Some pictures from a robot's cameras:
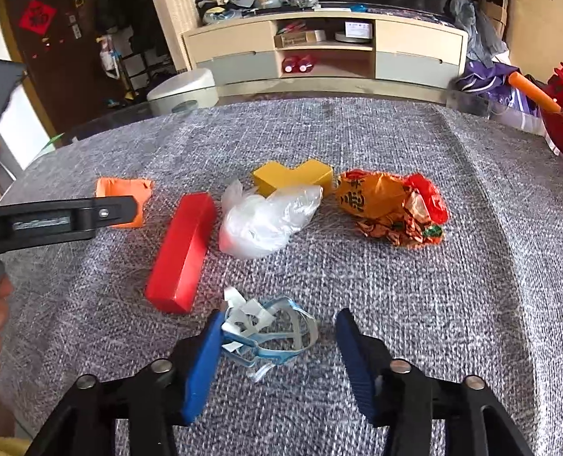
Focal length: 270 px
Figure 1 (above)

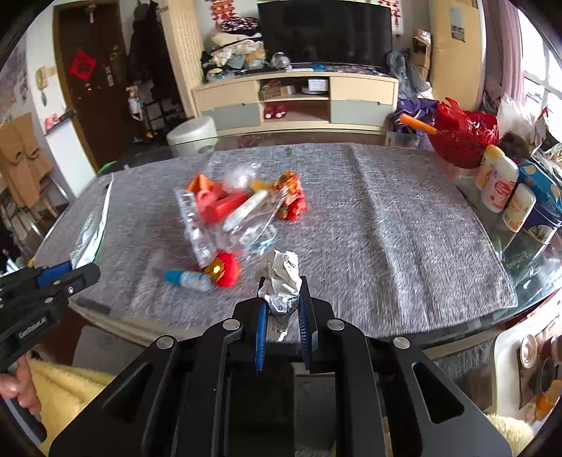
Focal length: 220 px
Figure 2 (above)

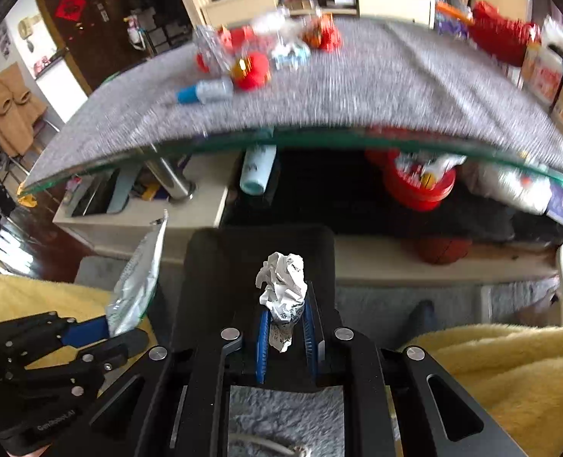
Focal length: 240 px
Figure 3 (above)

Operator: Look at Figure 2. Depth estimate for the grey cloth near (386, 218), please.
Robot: 27.5 centimeters
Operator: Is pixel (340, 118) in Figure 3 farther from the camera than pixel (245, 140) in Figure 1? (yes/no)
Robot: no
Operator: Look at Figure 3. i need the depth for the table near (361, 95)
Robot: 15.6 centimeters
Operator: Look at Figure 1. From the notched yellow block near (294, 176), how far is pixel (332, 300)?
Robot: 8.3 centimeters
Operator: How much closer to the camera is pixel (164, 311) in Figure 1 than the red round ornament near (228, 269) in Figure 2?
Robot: 8.0 centimeters
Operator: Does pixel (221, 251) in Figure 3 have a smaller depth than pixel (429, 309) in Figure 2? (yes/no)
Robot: no
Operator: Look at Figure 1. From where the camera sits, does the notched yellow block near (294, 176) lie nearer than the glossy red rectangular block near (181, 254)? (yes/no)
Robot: no
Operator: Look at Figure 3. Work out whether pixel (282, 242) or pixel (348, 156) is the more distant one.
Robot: pixel (348, 156)
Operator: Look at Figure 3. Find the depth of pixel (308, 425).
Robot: 33.5 centimeters
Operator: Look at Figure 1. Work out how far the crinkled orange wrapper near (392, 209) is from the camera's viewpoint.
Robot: 12.9 centimeters
